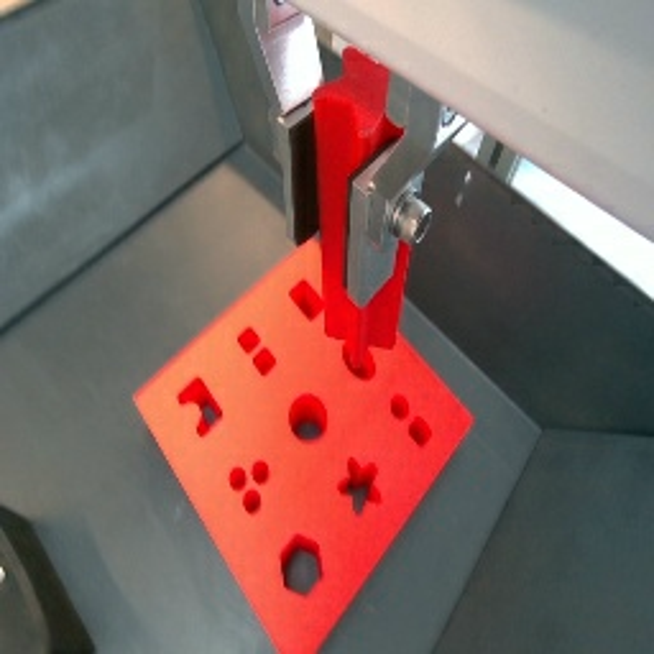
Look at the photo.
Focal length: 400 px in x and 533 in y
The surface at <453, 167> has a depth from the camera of 0.39 m.
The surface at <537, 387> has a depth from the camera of 0.42 m.
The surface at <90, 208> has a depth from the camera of 0.49 m.
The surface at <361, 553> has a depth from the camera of 0.33 m.
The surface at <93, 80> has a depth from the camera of 0.48 m.
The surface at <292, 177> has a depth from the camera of 0.15 m.
